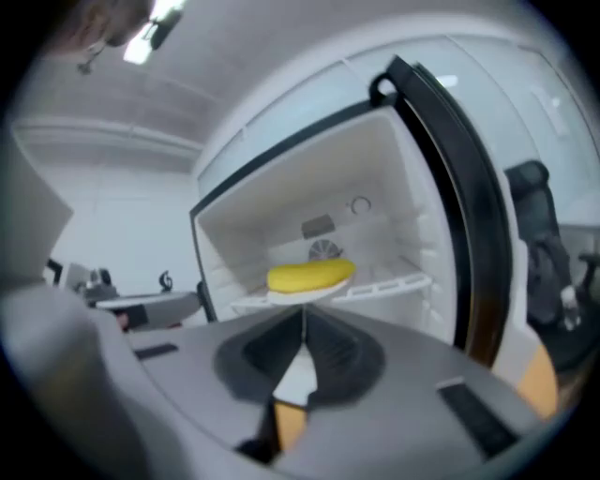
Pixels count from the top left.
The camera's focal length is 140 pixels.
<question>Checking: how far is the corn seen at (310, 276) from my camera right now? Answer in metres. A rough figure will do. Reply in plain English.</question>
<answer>From the viewpoint of this photo, the corn seen at (310, 276) is 0.20 metres away.</answer>
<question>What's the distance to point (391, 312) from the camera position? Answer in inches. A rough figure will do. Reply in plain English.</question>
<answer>Point (391, 312) has a depth from the camera of 11 inches.</answer>
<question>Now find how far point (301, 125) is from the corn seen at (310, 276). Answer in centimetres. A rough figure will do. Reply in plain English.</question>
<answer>As the crow flies, the corn seen at (310, 276) to point (301, 125) is 109 centimetres.</answer>
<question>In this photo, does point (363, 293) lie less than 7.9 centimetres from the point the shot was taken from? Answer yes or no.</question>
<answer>No</answer>
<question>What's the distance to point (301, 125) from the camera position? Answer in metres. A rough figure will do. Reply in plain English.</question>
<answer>From where the picture was taken, point (301, 125) is about 0.86 metres away.</answer>
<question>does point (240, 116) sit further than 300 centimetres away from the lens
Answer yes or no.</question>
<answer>No</answer>
